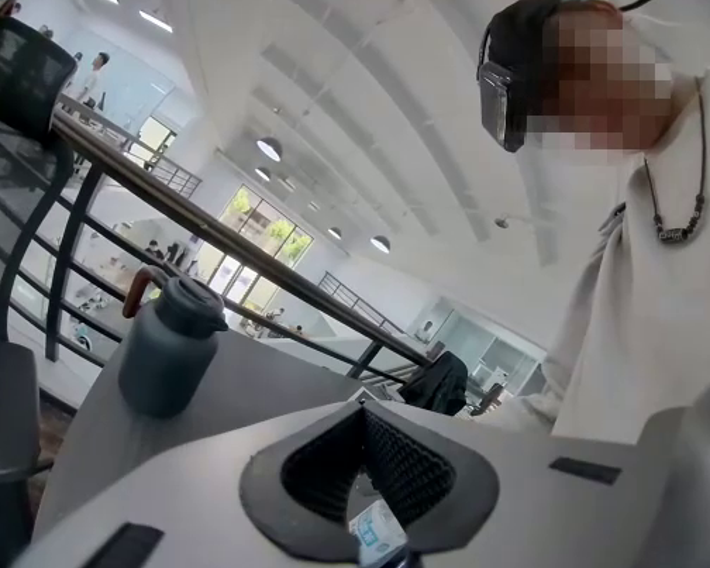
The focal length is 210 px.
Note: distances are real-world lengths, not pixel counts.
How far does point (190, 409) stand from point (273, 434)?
0.386 m

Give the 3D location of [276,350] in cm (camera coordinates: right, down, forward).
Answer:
(-29.1, 24.3, 74.2)

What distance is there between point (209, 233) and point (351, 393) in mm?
783

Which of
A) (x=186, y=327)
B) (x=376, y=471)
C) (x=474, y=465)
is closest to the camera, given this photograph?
(x=474, y=465)

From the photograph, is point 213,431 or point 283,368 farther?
point 283,368

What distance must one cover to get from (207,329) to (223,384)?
0.235 m

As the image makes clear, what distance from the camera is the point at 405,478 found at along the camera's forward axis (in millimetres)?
64

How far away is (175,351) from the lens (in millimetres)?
222

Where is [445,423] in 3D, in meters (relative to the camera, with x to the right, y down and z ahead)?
(0.038, 0.058, 0.073)

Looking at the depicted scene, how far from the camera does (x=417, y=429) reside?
0.071 meters

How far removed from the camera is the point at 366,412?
0.092 meters

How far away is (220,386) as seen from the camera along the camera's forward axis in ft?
1.300

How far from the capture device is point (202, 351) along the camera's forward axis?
0.859ft

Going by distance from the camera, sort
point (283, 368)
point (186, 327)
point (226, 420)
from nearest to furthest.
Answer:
point (186, 327) < point (226, 420) < point (283, 368)

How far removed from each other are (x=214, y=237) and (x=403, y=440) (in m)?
0.746

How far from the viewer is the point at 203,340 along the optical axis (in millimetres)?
265

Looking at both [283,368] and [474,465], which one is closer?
[474,465]

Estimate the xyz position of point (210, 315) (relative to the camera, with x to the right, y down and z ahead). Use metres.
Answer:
(-0.200, 0.041, 0.263)

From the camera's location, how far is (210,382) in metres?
0.386

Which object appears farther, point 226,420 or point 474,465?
point 226,420

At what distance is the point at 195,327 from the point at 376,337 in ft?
3.057

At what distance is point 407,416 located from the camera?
0.084 meters

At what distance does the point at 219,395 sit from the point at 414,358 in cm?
120.4
